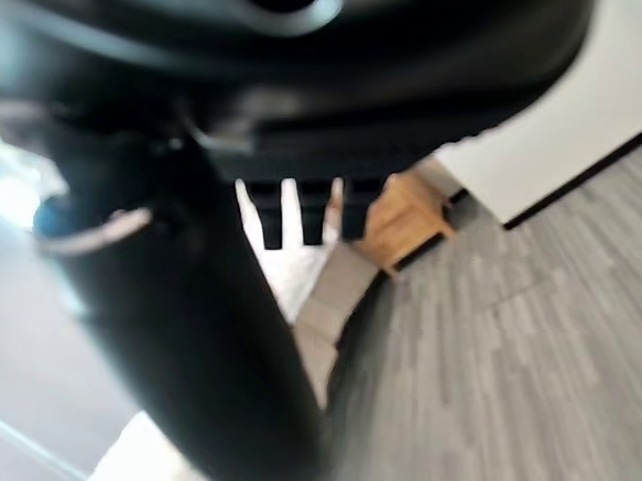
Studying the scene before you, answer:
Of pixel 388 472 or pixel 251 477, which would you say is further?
pixel 388 472

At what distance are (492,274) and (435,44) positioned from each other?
1.419m

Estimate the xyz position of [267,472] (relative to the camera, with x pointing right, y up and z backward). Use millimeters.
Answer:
(-12, -53, -74)

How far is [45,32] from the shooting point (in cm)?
4.5

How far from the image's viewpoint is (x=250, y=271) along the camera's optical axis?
0.064 metres

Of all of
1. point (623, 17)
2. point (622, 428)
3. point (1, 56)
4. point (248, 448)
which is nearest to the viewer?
point (1, 56)

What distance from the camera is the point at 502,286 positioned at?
121.4 cm

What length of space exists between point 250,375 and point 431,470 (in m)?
1.127

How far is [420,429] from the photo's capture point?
107.8 centimetres

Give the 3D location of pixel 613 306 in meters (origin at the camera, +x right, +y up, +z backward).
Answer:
(0.719, -0.163, -0.826)

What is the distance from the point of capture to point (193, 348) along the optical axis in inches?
2.27

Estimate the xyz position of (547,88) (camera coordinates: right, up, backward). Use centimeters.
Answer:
(4.7, 3.2, -7.2)

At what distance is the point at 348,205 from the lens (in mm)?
154

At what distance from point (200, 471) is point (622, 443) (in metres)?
0.877

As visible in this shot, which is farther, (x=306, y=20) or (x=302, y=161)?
(x=302, y=161)

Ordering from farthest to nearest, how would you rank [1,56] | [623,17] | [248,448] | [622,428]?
[623,17] → [622,428] → [248,448] → [1,56]

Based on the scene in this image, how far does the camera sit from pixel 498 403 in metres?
0.908

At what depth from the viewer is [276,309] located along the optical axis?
0.233 feet

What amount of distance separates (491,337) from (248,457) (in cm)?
120.6

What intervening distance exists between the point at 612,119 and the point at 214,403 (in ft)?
4.755

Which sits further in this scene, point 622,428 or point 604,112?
point 604,112

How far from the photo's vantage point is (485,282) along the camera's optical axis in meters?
1.315

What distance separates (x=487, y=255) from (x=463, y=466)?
2.736ft
